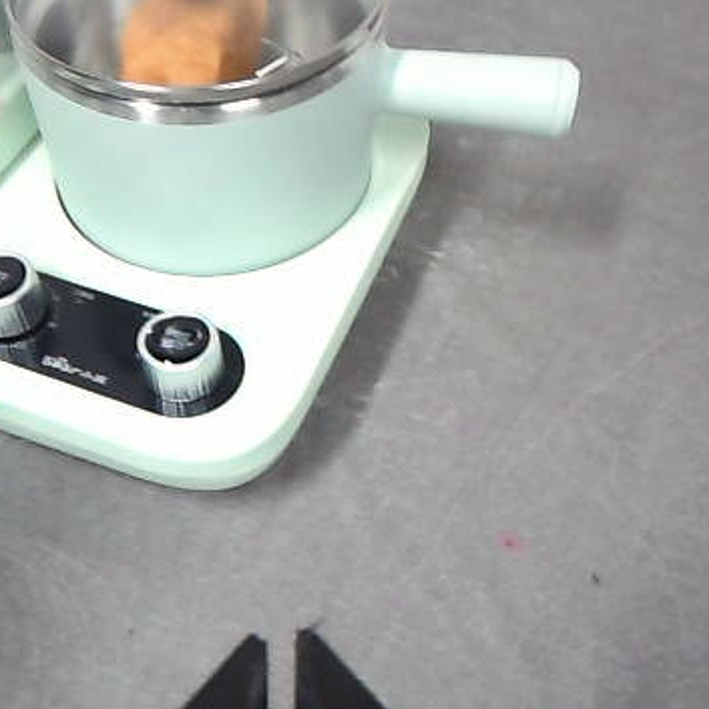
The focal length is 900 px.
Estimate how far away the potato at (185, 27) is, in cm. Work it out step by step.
Physical span ≈ 6.0 cm
Edge pixels: (125, 27), (268, 27)
Span in the image = 268 − 125 = 143 px
Depth = focal length × physical span ÷ span in the image = 900 × 6.0 ÷ 143 = 37.8 cm
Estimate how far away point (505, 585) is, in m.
0.38
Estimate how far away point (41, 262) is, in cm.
41.3
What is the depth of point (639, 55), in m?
0.58
